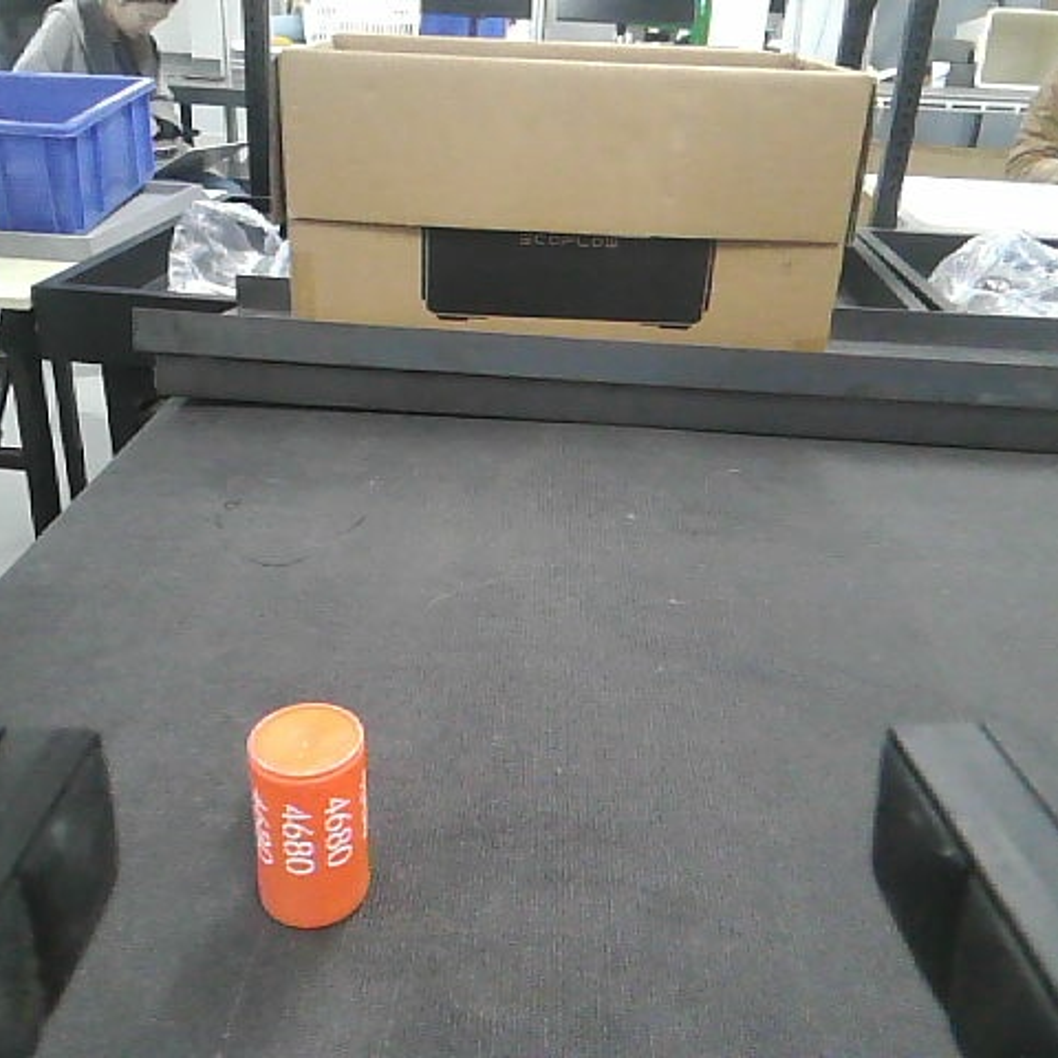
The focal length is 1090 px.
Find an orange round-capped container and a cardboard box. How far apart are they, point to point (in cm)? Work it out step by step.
Orange round-capped container: at (311, 743), depth ~ 43.5 cm
Cardboard box: at (629, 192), depth ~ 89.1 cm
Gap in the image plane ~ 38.8 cm
Depth gap = 89.1 - 43.5 = 45.6 cm
Distance = sqrt(gap in the image plane**2 + depth gap**2) = sqrt(38.8**2 + 45.6**2) = 59.9 cm
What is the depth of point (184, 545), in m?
0.745
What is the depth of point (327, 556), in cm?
73.2
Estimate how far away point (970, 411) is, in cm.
92.7
